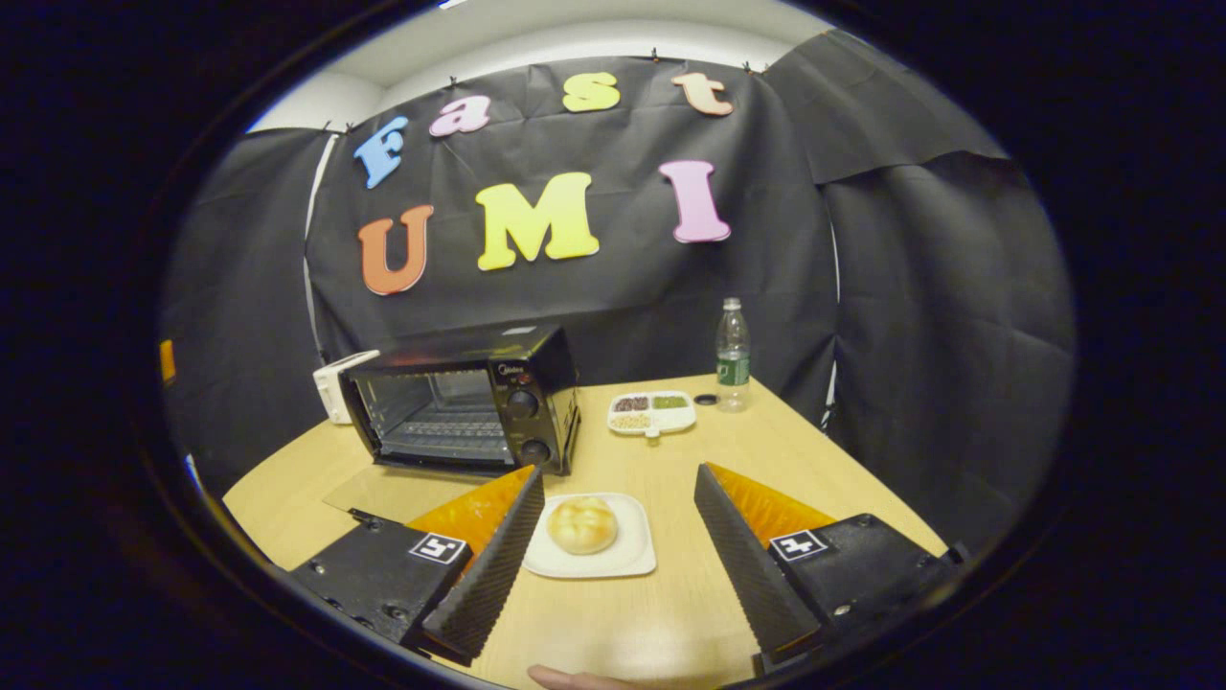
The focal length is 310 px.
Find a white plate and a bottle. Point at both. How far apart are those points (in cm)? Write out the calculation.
White plate: at (670, 420), depth: about 52.0 cm
Bottle: at (734, 332), depth: about 50.7 cm
Difference across the image: about 20.6 cm
Depth difference = 52.0 - 50.7 = 1.3 cm
Distance = sqrt(difference across the image^2 + depth difference^2) = sqrt(20.6^2 + 1.3^2) = 20.6 cm
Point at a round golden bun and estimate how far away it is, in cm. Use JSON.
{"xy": [580, 523], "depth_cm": 25.2}
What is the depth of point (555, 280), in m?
0.816
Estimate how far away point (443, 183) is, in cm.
71.9
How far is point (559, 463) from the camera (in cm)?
38.8
